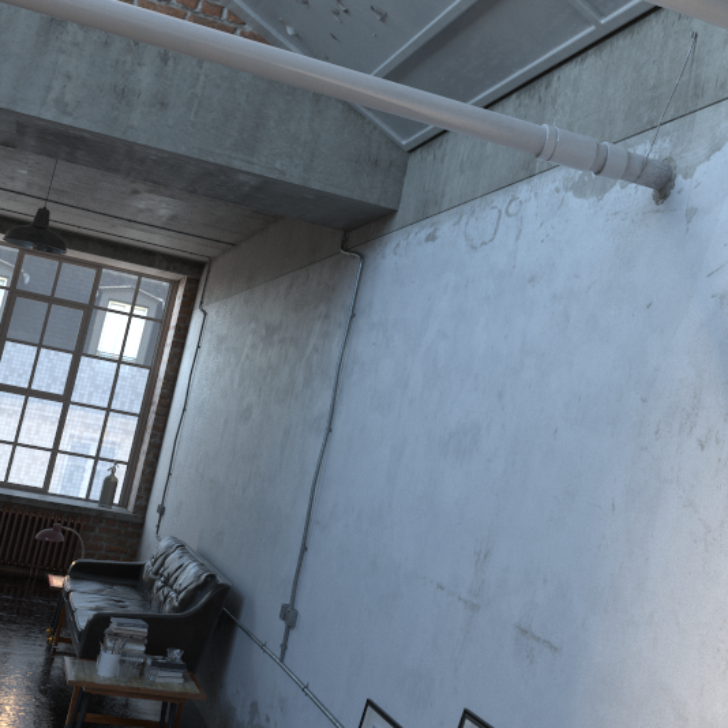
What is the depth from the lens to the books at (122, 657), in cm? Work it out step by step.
Opposite edges: (97, 659), (145, 657)
Real span parallel to the image plane ≈ 29.5 cm
Span in pixels = √((145 − 97)² + (659 − 657)²) = 48 px
Focal length ≈ 1210 px
Distance = focal length × real span / span in pixels = 1210 × 29.5 / 48 = 743.6 cm
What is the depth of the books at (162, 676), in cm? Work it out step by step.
Opposite edges: (143, 675), (183, 675)
Real span parallel to the image plane ≈ 25.1 cm
Span in pixels = 183 − 143 = 40 px
Distance = focal length × real span / span in pixels = 1210 × 25.1 / 40 = 759.3 cm
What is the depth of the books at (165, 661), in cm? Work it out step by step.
Opposite edges: (145, 663), (184, 664)
Real span parallel to the image plane ≈ 24.9 cm
Span in pixels = √((184 − 145)² + (664 − 663)²) = 39 px
Distance = focal length × real span / span in pixels = 1210 × 24.9 / 39 = 772.5 cm
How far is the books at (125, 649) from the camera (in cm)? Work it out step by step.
Opposite edges: (102, 648), (145, 648)
Real span parallel to the image plane ≈ 27.1 cm
Span in pixels = 145 − 102 = 43 px
Distance = focal length × real span / span in pixels = 1210 × 27.1 / 43 = 762.6 cm
